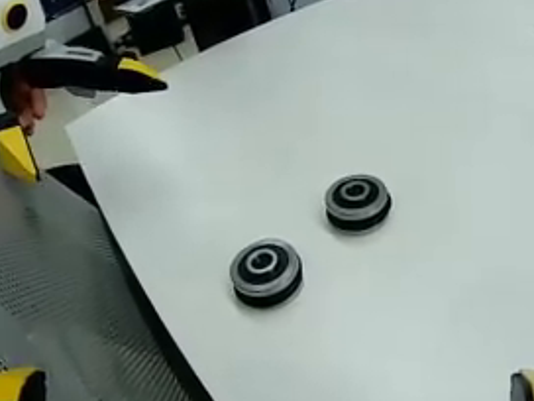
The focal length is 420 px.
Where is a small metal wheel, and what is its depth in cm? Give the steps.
Pixel: (267, 278)
Endpoints: (230, 274), (301, 274)
Apparent size = 301 − 230 = 71 px
True size ≈ 4.3 cm
Depth = focal length × true size ÷ apparent size = 420 × 4.3 ÷ 71 = 25.4 cm
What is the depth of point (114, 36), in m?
3.875
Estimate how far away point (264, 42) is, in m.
0.645
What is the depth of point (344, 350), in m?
0.200
